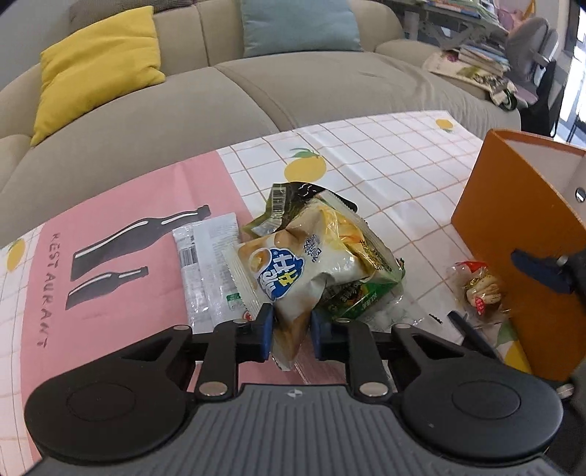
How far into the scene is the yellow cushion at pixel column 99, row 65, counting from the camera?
Depth: 494 mm.
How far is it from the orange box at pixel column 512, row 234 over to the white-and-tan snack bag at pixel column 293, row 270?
Close to 186 mm.
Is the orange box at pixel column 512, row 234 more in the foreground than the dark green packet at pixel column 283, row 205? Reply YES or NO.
YES
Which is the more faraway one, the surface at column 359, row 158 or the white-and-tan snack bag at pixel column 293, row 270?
The surface at column 359, row 158, it's more distant.
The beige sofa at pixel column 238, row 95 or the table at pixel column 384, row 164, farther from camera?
That's the beige sofa.
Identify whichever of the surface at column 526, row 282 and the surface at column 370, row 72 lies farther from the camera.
The surface at column 370, row 72 is deeper.
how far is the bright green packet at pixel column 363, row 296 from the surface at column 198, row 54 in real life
I'd say 996 mm.
